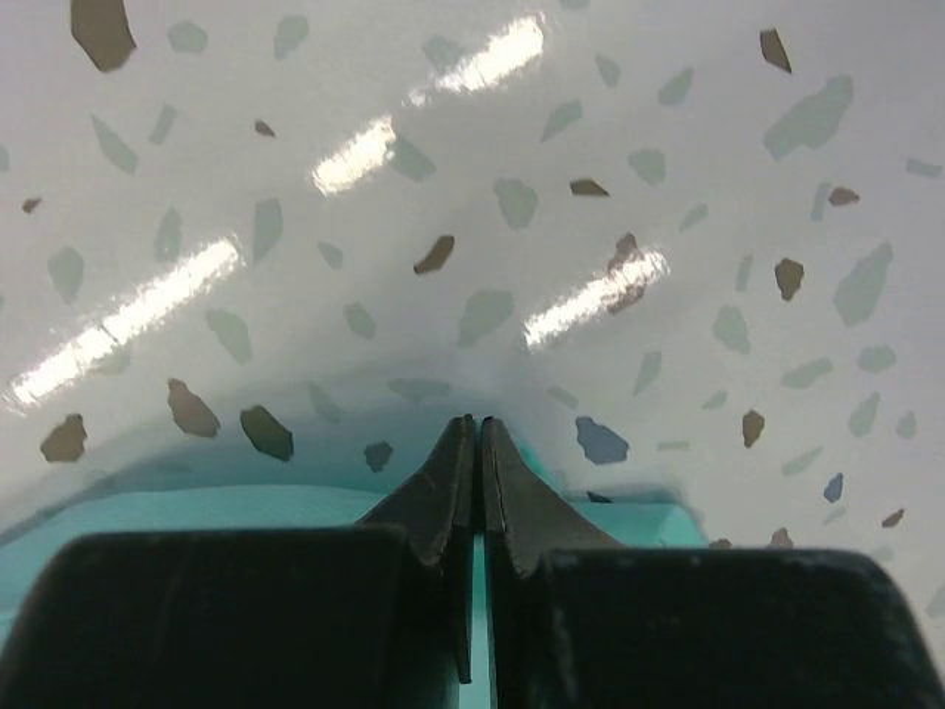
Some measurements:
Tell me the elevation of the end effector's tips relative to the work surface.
2.8 centimeters
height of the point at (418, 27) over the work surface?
0.0 centimeters
